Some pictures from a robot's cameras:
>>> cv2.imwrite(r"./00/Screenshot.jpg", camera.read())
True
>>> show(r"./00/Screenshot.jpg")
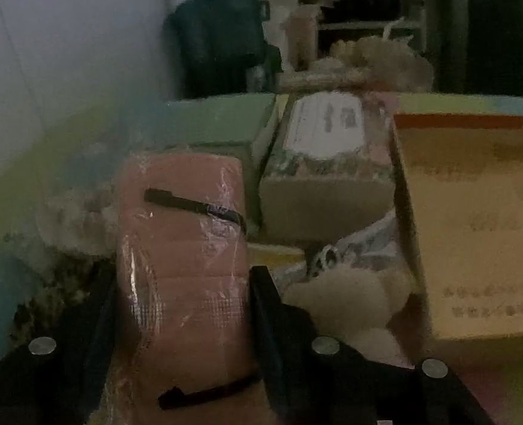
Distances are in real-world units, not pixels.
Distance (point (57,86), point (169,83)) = 47.0 cm
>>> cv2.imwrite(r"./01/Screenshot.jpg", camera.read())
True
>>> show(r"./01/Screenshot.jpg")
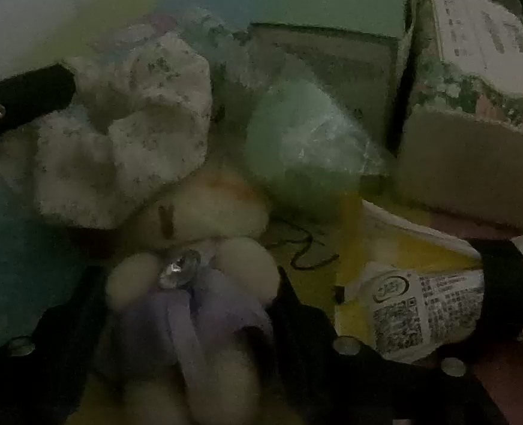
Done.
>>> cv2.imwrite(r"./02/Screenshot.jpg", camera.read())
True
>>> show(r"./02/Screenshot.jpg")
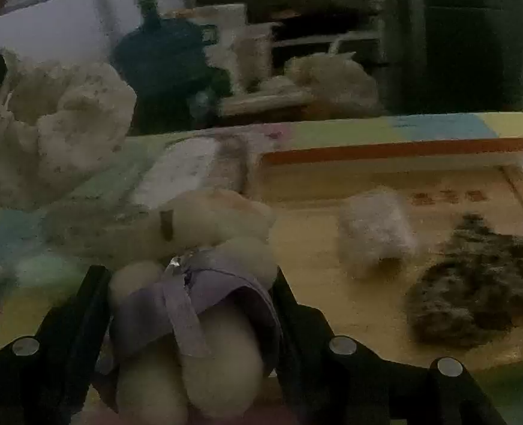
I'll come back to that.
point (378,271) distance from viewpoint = 25.6 cm
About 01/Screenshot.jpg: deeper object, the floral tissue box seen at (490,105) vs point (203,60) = point (203,60)
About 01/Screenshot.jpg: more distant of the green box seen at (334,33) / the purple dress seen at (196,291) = the green box
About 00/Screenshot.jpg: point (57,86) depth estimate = 51.2 cm
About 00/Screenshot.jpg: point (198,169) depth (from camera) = 11.9 cm
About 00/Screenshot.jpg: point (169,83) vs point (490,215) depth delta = 70.8 cm
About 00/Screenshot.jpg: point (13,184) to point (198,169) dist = 38.4 cm
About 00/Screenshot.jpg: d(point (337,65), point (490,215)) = 110.1 cm
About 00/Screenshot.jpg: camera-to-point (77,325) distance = 8.1 cm
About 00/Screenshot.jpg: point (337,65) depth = 121.2 cm
